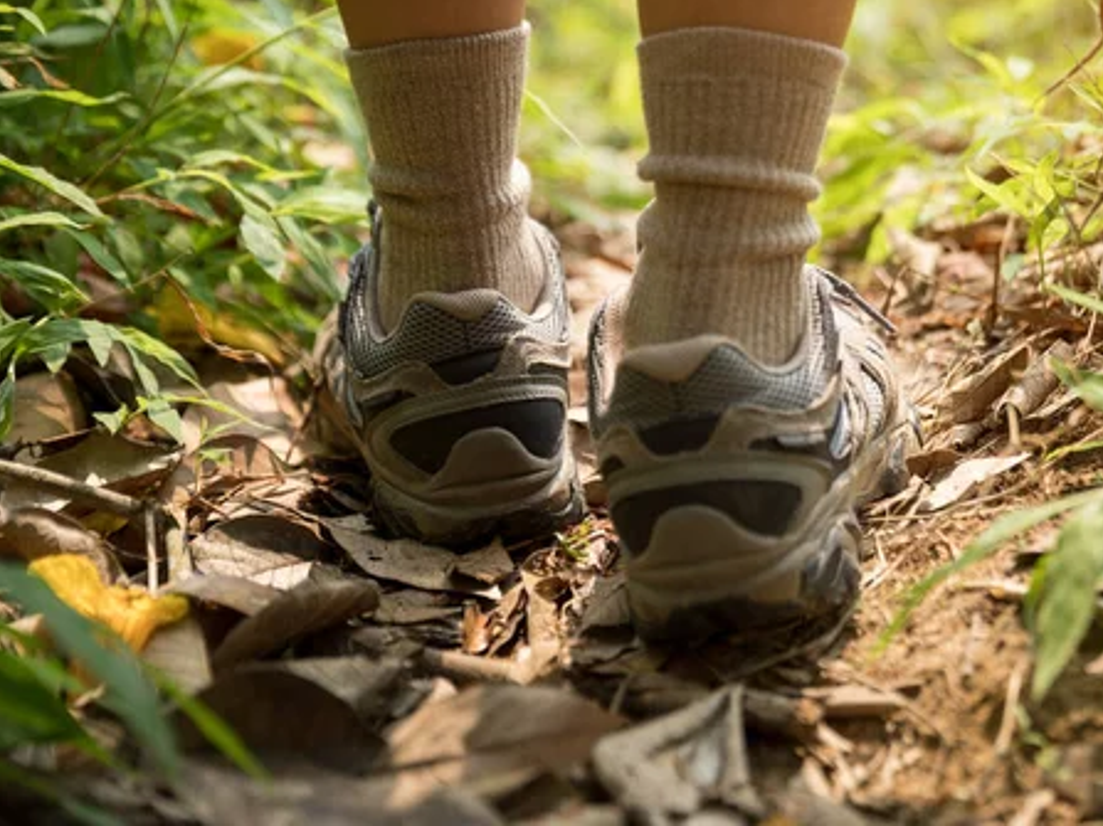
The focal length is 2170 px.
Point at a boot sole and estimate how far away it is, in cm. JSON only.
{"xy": [785, 570], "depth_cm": 77.6}
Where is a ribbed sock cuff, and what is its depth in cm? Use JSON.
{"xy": [729, 186], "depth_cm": 79.4}
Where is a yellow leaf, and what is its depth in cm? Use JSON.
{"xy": [109, 600], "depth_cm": 76.0}
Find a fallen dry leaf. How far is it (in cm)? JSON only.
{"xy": [494, 740], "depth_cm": 71.8}
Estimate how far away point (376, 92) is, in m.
0.880
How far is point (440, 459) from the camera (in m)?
0.893
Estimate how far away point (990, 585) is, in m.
0.787
